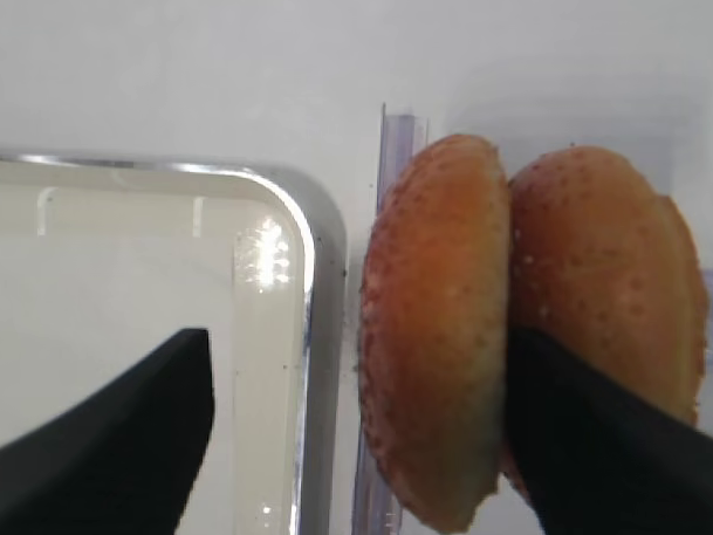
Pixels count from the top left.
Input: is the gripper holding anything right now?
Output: It doesn't look like it; the fingers are apart, though the right one may be touching an orange-brown item.
Input: distance between the spot at (539, 304) and the spot at (112, 5)? In centimetres, please. Number only.
Output: 18.2
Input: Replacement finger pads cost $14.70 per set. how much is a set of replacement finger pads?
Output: $14.70
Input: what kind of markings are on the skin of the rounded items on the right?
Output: Small darker spots
Input: distance camera the white tray at (295, 218)
In centimetres, please. Number only.
Output: 18.8
Input: Please tell me the depth of the spot at (43, 226) as seen from the camera. In centimetres, please. Number only.
Output: 21.6
Input: Between the white tray at (295, 218) and the spot at (1, 354), how far is it? In centimetres, please. Number only.
Output: 13.0
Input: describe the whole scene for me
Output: A close view of a pale surface with a cream-white tray with a shiny rim on the left and orange-brown, rounded items on the right. A clear strip runs up the middle, partly under one of the items. Two dark, blurry gripper fingers come in from the bottom.
